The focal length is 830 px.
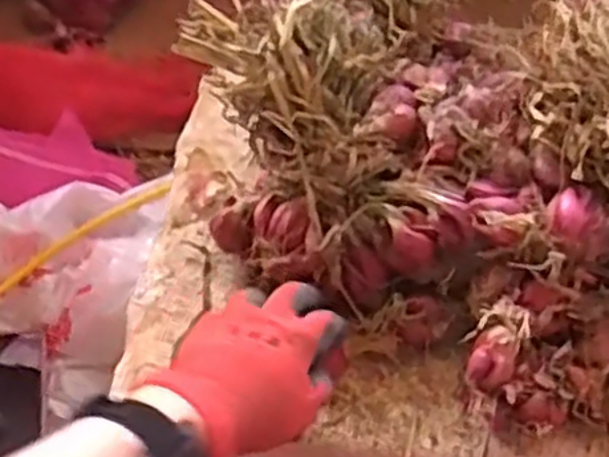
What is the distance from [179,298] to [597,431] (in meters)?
0.329

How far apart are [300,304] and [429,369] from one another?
0.127 meters

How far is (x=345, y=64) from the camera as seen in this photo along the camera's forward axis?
0.581 m

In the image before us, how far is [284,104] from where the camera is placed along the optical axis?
580 mm

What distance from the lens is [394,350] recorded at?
59.1 cm

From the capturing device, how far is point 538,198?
557mm

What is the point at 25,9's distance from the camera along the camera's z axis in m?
1.415

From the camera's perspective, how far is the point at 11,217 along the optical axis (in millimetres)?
952

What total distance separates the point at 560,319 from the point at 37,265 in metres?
0.614

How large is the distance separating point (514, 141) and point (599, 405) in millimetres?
195

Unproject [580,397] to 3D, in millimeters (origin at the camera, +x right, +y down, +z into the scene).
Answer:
(187, 115, 541)

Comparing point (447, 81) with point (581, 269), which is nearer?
point (581, 269)

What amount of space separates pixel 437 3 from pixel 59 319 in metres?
0.547

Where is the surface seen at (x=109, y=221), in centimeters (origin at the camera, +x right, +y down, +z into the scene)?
(-21.6, -0.7, 97.4)

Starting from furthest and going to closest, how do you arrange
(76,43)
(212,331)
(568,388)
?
1. (76,43)
2. (568,388)
3. (212,331)

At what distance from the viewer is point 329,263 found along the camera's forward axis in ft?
1.975

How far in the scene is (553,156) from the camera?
1.835ft

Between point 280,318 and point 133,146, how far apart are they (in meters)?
0.716

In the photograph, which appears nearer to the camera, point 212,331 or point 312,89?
point 212,331

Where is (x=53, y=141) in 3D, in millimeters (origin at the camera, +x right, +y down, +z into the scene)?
(-299, -103, 1061)

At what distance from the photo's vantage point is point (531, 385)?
542 millimetres

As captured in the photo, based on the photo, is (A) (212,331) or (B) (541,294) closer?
(A) (212,331)

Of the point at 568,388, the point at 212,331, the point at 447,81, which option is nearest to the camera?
the point at 212,331
